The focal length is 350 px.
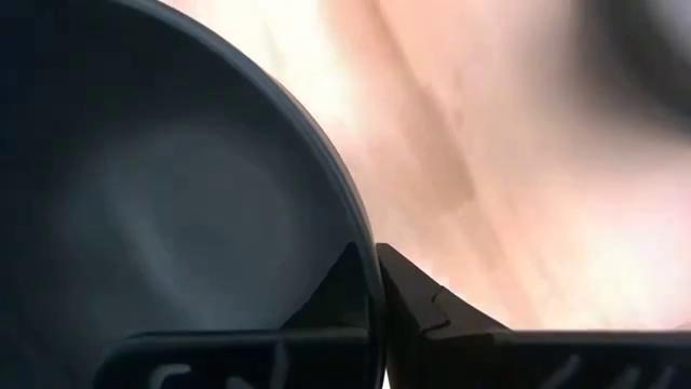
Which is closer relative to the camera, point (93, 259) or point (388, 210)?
point (93, 259)

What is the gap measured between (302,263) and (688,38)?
21.9 cm

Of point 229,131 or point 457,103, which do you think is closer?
point 229,131

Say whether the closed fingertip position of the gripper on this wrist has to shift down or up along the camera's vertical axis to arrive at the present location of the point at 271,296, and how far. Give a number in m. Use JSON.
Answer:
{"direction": "down", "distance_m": 0.020}

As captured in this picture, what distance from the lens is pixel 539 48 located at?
18.9 cm

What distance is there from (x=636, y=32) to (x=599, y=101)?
0.038m

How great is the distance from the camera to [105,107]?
4.83 inches

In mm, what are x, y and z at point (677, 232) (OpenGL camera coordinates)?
(172, -18, -178)

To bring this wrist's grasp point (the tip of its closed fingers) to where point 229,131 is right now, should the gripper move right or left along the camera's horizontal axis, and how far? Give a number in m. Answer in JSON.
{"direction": "left", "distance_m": 0.051}

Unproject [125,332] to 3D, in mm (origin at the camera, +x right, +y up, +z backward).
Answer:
(-88, -54, -140)

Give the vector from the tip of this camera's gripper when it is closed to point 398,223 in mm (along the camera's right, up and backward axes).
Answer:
(23, 3, -100)

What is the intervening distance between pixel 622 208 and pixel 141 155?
0.758 feet

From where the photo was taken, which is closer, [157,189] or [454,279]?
[157,189]

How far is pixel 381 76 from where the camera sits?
20.9 cm

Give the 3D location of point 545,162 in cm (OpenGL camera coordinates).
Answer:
(11.2, 1.9, -19.1)

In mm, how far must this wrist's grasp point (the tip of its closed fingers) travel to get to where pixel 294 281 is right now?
39

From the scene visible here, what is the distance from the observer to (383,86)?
20.9cm

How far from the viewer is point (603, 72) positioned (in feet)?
0.601

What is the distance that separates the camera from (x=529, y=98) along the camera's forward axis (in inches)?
7.54

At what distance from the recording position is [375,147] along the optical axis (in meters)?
0.211

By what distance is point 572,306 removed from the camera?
19.0cm

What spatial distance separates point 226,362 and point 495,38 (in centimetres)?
21.4

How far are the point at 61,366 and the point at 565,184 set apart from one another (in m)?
0.248

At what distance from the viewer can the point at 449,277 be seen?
204mm
